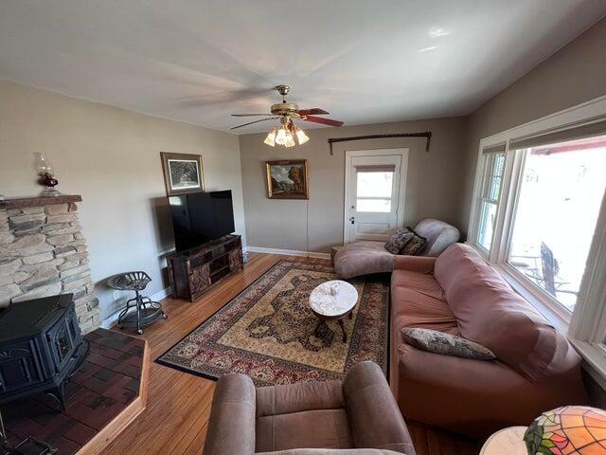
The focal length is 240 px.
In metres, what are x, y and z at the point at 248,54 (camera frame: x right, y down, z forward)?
(-0.35, -1.12, 1.58)

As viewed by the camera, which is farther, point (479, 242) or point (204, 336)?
point (479, 242)

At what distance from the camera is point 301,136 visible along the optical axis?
2.29m

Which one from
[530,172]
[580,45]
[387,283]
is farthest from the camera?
[387,283]

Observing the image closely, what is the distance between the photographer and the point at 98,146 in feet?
8.38

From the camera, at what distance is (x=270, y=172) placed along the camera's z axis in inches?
186

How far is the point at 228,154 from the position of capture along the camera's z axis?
15.0ft

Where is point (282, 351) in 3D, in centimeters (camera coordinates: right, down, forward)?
(-19, 118, 233)

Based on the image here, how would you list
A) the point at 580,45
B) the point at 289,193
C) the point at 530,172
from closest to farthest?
the point at 580,45
the point at 530,172
the point at 289,193

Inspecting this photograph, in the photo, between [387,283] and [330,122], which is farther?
[387,283]

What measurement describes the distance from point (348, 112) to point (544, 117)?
6.51ft

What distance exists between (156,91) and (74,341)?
2.23m

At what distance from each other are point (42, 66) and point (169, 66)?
871 millimetres

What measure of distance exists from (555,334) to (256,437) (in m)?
1.63

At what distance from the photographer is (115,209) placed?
9.04ft

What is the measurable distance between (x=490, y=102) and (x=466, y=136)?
36.1 inches

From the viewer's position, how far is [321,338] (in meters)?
2.48

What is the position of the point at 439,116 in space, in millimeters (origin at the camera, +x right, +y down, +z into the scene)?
(2009, -1634, 3586)

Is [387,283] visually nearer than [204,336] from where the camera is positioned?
No

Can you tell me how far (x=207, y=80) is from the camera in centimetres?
199

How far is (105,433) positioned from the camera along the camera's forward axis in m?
1.56

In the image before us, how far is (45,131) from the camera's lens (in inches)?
84.9

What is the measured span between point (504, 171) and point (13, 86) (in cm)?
434
